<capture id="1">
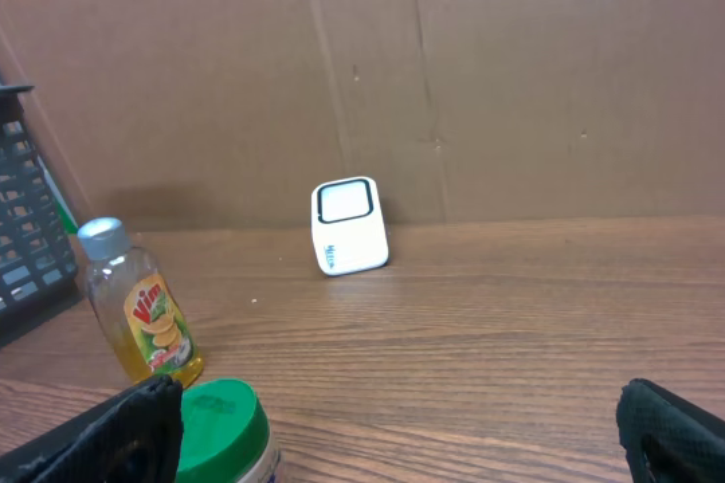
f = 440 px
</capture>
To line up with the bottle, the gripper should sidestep left.
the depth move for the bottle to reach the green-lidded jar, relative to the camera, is closer
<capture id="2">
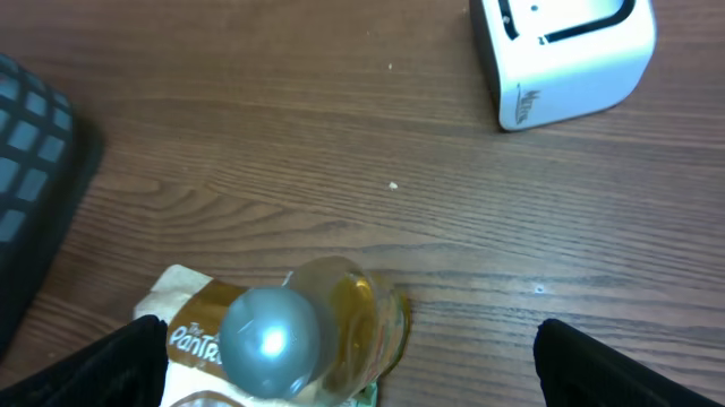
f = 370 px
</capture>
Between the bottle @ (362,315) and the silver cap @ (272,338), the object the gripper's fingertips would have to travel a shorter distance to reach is the silver cap.
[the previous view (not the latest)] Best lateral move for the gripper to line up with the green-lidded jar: left.
